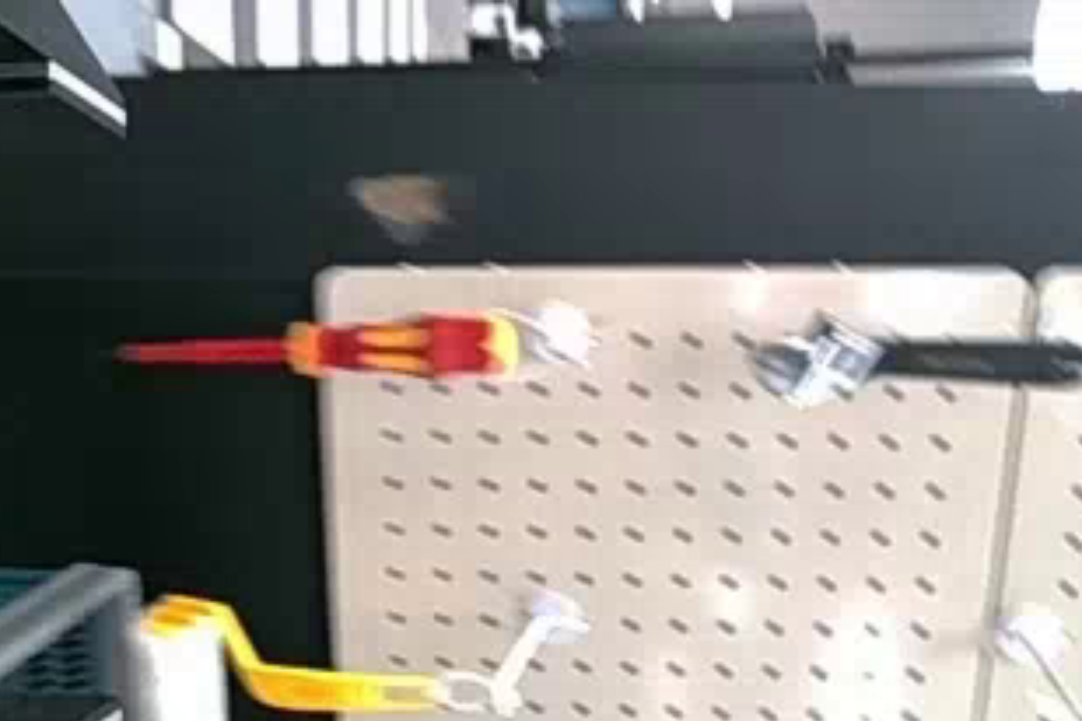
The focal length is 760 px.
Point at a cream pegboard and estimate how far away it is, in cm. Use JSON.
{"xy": [761, 533], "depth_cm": 44.9}
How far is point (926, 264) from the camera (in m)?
0.450
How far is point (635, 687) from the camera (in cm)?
47.2
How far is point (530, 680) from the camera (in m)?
0.476
